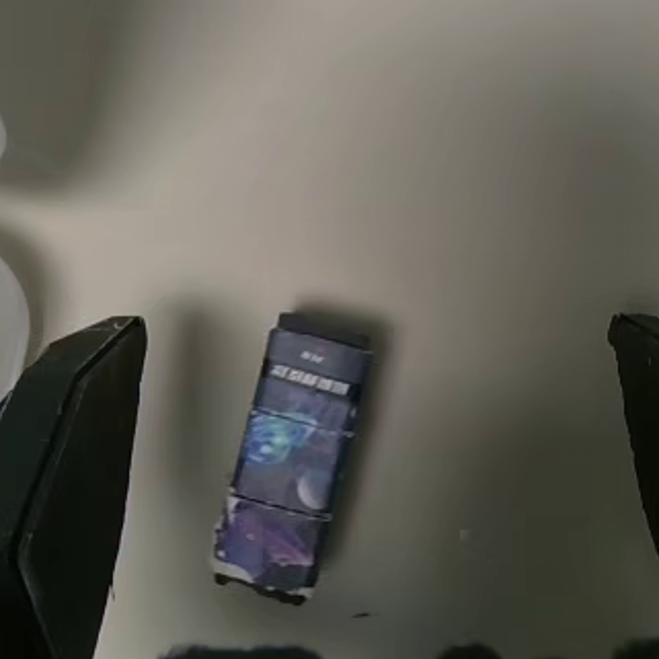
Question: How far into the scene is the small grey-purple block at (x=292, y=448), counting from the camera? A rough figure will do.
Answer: 12 cm.

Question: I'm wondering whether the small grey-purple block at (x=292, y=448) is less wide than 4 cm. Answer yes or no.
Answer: Yes.

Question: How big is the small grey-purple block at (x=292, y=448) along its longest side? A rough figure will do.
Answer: 4 cm.

